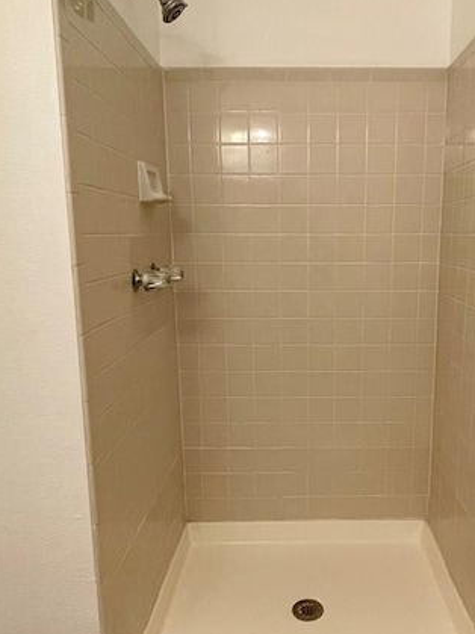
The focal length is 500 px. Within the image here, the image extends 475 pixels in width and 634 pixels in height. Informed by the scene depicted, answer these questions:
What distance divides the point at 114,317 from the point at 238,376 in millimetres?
752

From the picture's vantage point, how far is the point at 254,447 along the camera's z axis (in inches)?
76.9

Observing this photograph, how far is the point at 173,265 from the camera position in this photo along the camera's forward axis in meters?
1.86

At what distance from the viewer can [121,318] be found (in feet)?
4.36

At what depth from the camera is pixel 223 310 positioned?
1.89 meters

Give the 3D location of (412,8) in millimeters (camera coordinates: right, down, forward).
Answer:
(593, -1020, 1643)

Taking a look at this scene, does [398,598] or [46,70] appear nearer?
[46,70]

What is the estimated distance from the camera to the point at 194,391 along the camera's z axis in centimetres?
195

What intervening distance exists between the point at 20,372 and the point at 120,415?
290mm

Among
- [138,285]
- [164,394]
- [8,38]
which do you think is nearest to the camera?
[8,38]

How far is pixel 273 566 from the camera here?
1816mm

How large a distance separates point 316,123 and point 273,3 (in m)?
0.40

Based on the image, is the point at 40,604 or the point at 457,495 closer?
the point at 40,604

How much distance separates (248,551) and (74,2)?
1.78 metres

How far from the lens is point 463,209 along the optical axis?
1.51 metres

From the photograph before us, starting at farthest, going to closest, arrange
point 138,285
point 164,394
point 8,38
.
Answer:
point 164,394 > point 138,285 > point 8,38

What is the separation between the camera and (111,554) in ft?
4.01

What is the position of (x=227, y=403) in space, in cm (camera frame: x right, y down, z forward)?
(-2, 34, 194)

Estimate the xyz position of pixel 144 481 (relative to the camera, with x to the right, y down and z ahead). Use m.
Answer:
(-0.25, 0.48, 1.49)

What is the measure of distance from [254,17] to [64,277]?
120cm

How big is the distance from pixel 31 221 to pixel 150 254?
1.88 ft

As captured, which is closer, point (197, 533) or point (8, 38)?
point (8, 38)

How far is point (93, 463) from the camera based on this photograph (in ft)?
3.67
